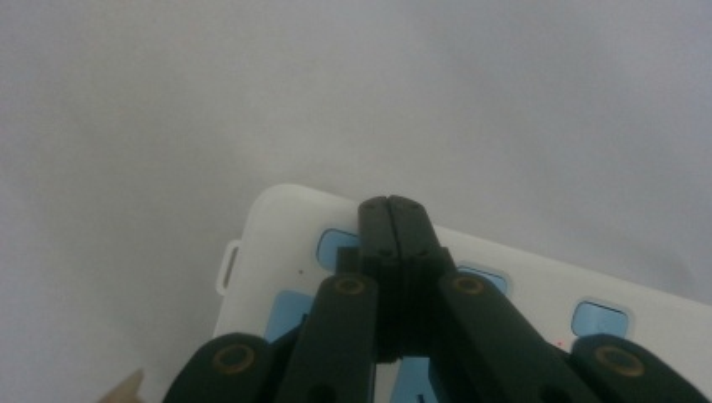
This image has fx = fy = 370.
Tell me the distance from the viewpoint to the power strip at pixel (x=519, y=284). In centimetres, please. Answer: 11.5
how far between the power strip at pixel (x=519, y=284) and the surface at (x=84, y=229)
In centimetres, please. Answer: 15.5
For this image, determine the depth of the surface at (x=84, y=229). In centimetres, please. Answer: 13.5
